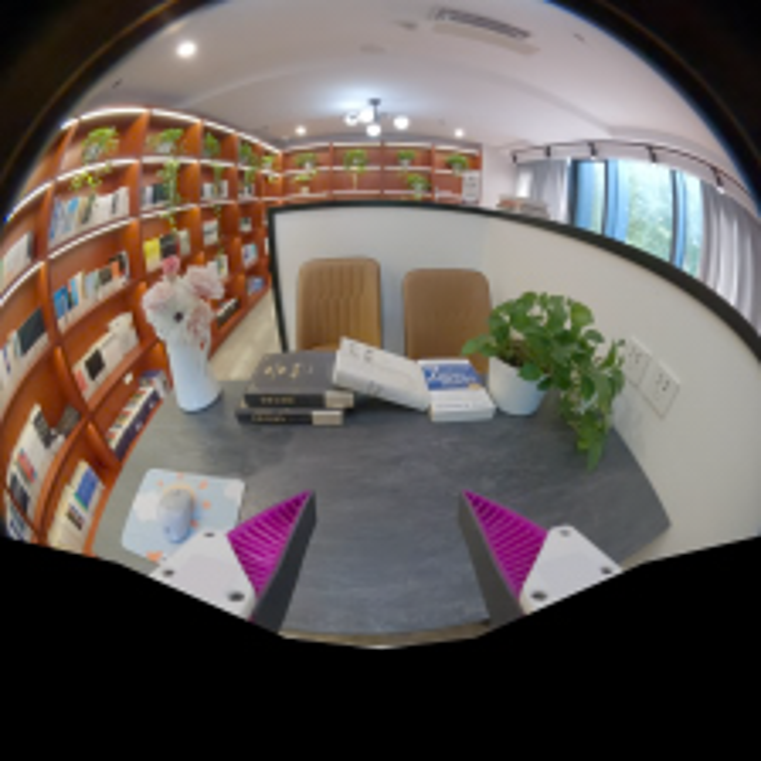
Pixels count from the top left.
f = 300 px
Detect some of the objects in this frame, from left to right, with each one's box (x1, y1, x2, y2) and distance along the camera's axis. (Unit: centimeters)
1. white vase: [166, 343, 221, 411], 61.0 cm
2. pink flower: [183, 265, 224, 299], 46.6 cm
3. black book: [234, 401, 343, 425], 59.4 cm
4. black book: [245, 350, 357, 411], 63.0 cm
5. brown chair: [296, 258, 380, 350], 139.8 cm
6. potted green plant: [296, 153, 316, 170], 357.9 cm
7. white book: [333, 336, 428, 411], 61.4 cm
8. potted green plant: [343, 149, 367, 190], 362.5 cm
9. brown chair: [401, 268, 493, 374], 121.1 cm
10. potted green plant: [404, 173, 431, 200], 381.9 cm
11. blue and white book: [418, 360, 496, 421], 66.7 cm
12. potted green plant: [445, 153, 469, 173], 358.1 cm
13. potted green plant: [462, 292, 625, 469], 47.2 cm
14. white vase: [489, 357, 547, 414], 60.2 cm

